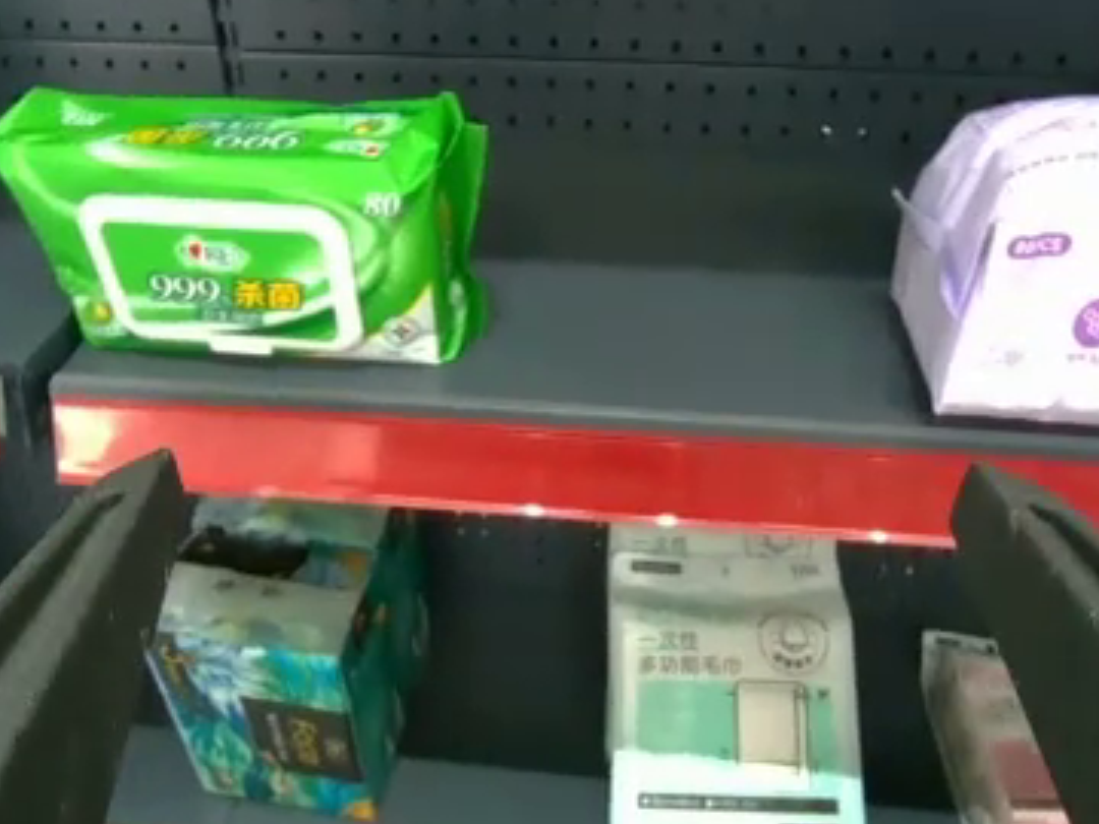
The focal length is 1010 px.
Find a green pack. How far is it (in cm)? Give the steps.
Pixel: (233, 227)
Endpoints: (27, 224), (473, 230)
Span in pixels = √((473 - 27)² + (230 - 224)²) = 446 px
True span ≈ 18.5 cm
Distance from the camera = focal length × true span / span in pixels = 1010 × 18.5 / 446 = 41.9 cm
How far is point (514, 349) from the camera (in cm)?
46.2
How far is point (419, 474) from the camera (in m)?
0.433
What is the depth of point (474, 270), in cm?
52.4
